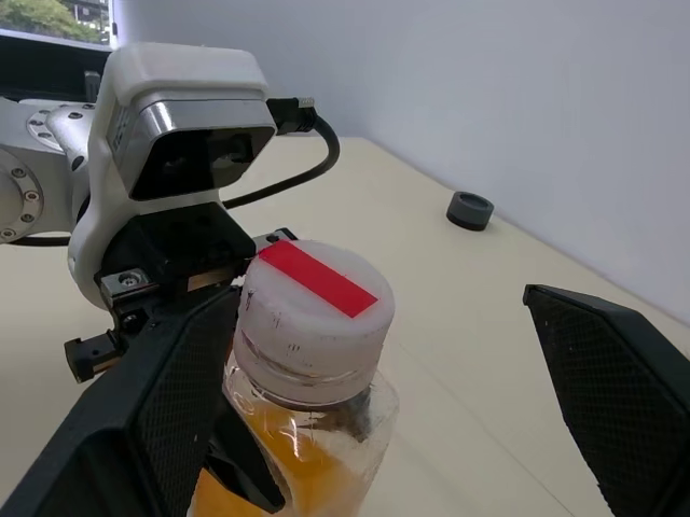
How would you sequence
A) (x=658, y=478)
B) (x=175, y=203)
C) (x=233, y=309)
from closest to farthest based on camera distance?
(x=658, y=478) < (x=233, y=309) < (x=175, y=203)

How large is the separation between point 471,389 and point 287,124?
265mm

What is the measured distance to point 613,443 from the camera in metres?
0.07

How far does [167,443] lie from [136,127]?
0.08 metres

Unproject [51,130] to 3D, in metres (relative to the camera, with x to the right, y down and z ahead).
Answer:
(-0.127, -0.057, 0.186)

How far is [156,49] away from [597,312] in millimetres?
119

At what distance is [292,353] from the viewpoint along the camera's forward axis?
0.10 meters

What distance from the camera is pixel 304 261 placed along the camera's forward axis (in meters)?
0.12

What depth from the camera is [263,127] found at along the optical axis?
12.5 cm

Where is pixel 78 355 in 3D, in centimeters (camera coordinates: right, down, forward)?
(-8.7, 3.2, 14.0)

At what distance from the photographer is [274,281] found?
11.0 cm

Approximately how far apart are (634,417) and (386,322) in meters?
0.05

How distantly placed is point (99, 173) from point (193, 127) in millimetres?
46

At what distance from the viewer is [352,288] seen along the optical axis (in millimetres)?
104

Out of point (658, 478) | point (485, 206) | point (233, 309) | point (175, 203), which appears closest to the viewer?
point (658, 478)

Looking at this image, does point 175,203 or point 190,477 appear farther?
point 175,203

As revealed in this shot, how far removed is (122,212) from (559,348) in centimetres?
13.6

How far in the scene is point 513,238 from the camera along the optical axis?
61.2cm

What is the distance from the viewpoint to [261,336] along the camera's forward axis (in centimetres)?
10.2

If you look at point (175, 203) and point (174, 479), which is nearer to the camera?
point (174, 479)

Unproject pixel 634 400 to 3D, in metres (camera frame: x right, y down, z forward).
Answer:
(0.047, 0.022, 0.066)

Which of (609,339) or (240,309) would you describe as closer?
(609,339)

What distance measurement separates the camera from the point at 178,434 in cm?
6.8
